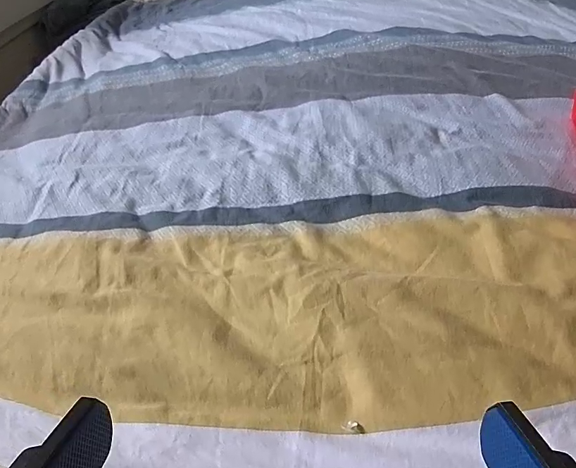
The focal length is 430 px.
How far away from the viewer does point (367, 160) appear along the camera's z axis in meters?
0.389

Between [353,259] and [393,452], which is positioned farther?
[353,259]

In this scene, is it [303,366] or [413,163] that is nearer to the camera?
[303,366]

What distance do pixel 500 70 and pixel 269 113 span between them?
1.041 feet

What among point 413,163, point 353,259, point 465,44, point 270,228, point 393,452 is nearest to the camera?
point 393,452

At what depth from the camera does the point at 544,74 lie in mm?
499

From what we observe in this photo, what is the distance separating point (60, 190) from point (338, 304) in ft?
1.097

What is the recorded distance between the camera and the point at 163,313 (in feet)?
0.964

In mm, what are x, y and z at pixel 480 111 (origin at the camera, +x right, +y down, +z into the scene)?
(210, -140, 435)

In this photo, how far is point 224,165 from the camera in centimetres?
41.6

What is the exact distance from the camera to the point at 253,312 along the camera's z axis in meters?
0.283

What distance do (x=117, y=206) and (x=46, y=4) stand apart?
1.829 meters

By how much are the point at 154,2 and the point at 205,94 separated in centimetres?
91.0

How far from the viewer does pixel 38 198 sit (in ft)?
1.390

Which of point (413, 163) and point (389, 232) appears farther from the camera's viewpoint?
point (413, 163)

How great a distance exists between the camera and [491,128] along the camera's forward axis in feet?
1.336

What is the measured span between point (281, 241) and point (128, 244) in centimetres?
13.0

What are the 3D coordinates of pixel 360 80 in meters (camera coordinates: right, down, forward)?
(0.089, -0.193, 0.518)

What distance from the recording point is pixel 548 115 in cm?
41.9

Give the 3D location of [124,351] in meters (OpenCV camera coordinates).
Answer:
(-0.113, 0.078, 0.275)

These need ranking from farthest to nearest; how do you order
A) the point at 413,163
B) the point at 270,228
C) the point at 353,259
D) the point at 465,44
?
the point at 465,44 > the point at 413,163 > the point at 270,228 > the point at 353,259

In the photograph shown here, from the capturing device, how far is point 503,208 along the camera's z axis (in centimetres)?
31.8

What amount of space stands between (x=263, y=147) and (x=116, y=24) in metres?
0.935
